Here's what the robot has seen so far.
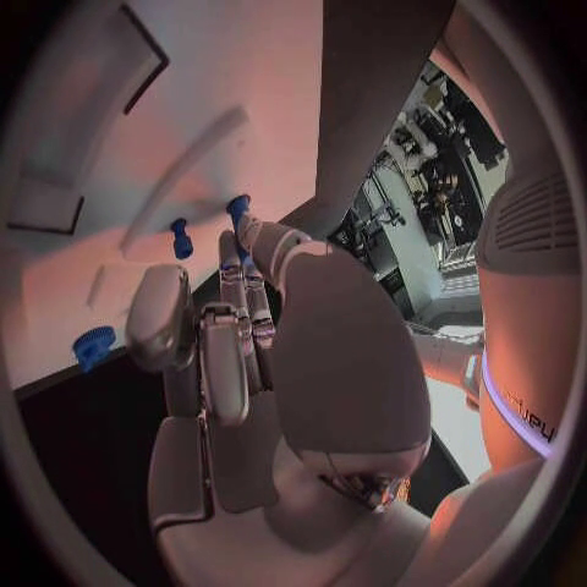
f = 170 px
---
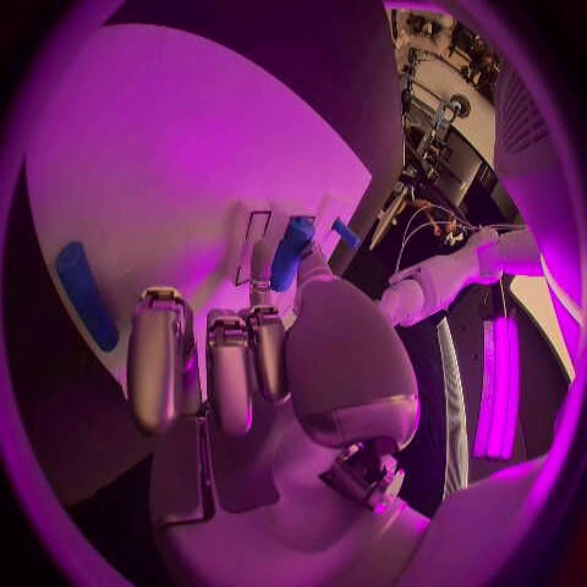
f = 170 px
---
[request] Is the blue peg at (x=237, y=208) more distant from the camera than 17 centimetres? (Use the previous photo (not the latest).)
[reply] no
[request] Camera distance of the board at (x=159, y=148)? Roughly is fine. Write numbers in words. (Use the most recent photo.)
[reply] five centimetres
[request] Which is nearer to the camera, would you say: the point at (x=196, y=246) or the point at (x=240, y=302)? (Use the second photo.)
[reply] the point at (x=196, y=246)
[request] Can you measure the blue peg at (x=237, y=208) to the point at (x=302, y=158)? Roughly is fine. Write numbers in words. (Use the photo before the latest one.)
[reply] seven centimetres
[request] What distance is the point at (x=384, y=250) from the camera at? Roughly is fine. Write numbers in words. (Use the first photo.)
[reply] one hundred thirty-three centimetres
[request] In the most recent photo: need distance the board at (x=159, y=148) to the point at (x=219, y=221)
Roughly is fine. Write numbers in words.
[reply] five centimetres
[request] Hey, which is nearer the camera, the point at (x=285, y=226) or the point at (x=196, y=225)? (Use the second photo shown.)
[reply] the point at (x=196, y=225)
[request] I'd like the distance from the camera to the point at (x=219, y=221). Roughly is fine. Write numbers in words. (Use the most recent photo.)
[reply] ten centimetres
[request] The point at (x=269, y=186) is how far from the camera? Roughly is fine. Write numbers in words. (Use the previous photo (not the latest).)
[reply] fourteen centimetres
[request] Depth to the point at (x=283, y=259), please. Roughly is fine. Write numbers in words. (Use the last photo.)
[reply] fourteen centimetres
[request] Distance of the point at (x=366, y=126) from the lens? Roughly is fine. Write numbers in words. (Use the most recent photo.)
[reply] fifteen centimetres
